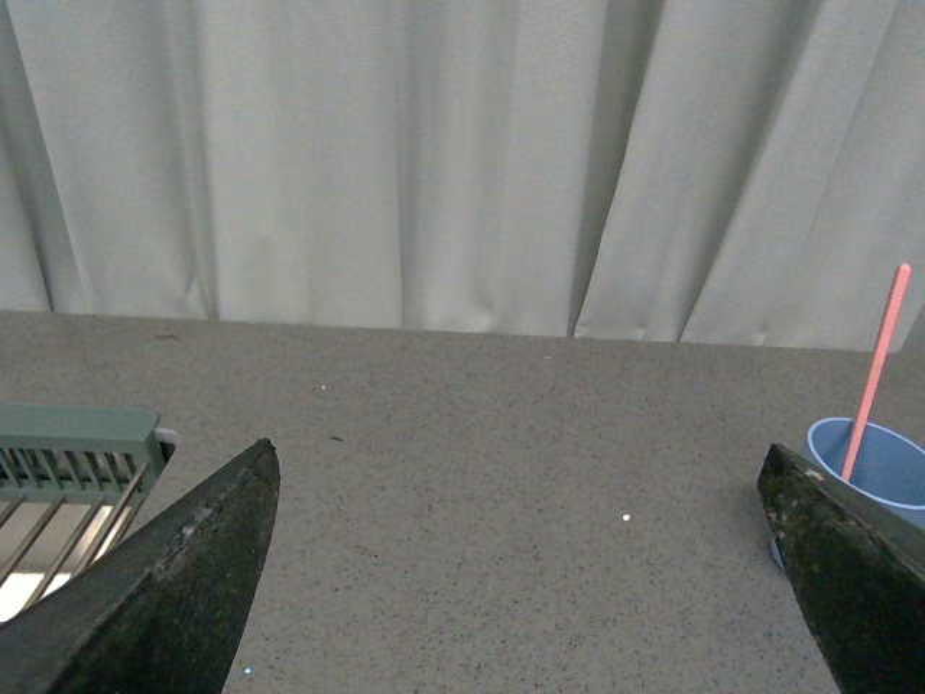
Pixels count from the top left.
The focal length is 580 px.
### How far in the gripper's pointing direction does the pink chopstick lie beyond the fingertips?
246 mm

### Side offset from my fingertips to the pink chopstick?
right by 259 mm

